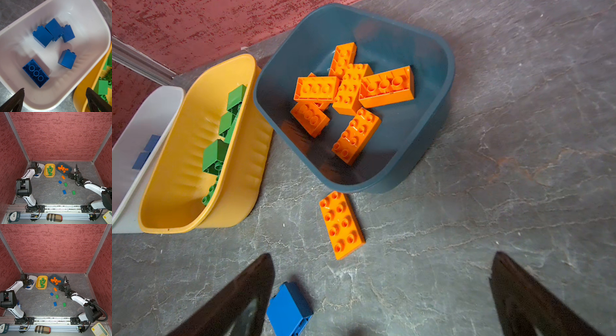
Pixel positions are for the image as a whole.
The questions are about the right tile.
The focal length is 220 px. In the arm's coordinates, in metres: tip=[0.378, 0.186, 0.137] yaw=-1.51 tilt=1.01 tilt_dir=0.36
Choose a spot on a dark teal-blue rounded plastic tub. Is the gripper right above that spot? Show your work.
Dark teal-blue rounded plastic tub: at (449, 62)
Going straight down, the gripper lands at: (436, 264)
Gap right in the picture ≈ 0.043 m
Gap up in the picture ≈ 0.143 m
Picture right, in the arm's axes = (cos(yaw), sin(yaw)) = (cos(-1.51), sin(-1.51)) = (0.061, -0.998)
Picture up, in the arm's axes = (-sin(yaw), cos(yaw)) = (0.998, 0.061)
Move = gap right × picture right + gap up × picture up = 0.043 × (0.061, -0.998) + 0.143 × (0.998, 0.061) = (0.145, -0.034) m
Goal = tip + move = (0.378, 0.186) + (0.145, -0.034) = (0.523, 0.152) m
Length of the move = √(0.145² + (-0.034)²) = 0.149 m
Lined up (within 0.02 m)? 0.149 ≥ 0.02, so no
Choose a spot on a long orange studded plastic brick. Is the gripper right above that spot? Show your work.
Long orange studded plastic brick: at (341, 225)
Going straight down, the gripper lands at: (436, 264)
Gap right in the picture ≈ -0.090 m
Gap up in the picture ≈ 0.036 m
Picture right, in the arm's axes = (cos(yaw), sin(yaw)) = (cos(-1.51), sin(-1.51)) = (0.061, -0.998)
Picture up, in the arm's axes = (-sin(yaw), cos(yaw)) = (0.998, 0.061)
Move = gap right × picture right + gap up × picture up = -0.090 × (0.061, -0.998) + 0.036 × (0.998, 0.061) = (0.030, 0.092) m
Goal = tip + move = (0.378, 0.186) + (0.030, 0.092) = (0.408, 0.278) m
Length of the move = √(0.030² + 0.092²) = 0.097 m
Lined up (within 0.02 m)? 0.097 ≥ 0.02, so no
